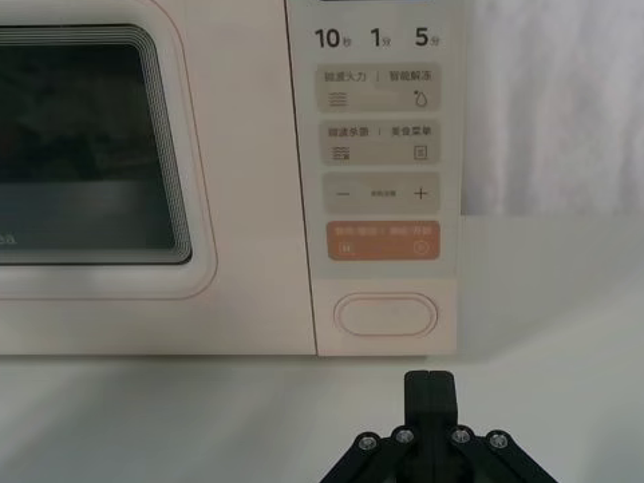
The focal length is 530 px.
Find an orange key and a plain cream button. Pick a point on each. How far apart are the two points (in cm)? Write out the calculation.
Orange key: pixel (383, 241), depth ≈ 27.2 cm
Plain cream button: pixel (387, 315), depth ≈ 29.0 cm
Gap in the image plane ≈ 4.2 cm
Depth gap = 29.0 - 27.2 = 1.8 cm
Distance = sqrt(gap in the image plane^2 + depth gap^2) = sqrt(4.2^2 + 1.8^2) = 4.6 cm
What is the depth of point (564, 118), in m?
0.558
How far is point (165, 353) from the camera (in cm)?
30.5
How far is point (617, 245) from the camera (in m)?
0.461
